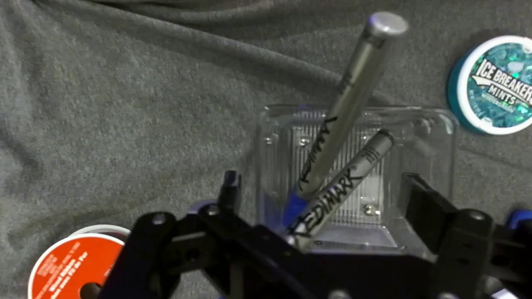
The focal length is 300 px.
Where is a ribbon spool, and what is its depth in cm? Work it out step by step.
Pixel: (71, 266)
Opposite edges: (62, 239), (90, 282)
Apparent size = √((90 - 62)² + (282 - 239)²) = 51 px
Physical size ≈ 4.2 cm
Distance = focal length × physical size / apparent size = 300 × 4.2 / 51 = 24.7 cm
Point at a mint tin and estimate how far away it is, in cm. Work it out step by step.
Pixel: (498, 84)
Opposite edges: (489, 39), (489, 134)
Apparent size = 134 - 39 = 95 px
Physical size ≈ 7.6 cm
Distance = focal length × physical size / apparent size = 300 × 7.6 / 95 = 24.0 cm
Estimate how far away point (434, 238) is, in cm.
13.0
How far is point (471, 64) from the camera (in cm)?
24.3
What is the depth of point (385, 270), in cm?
8.9
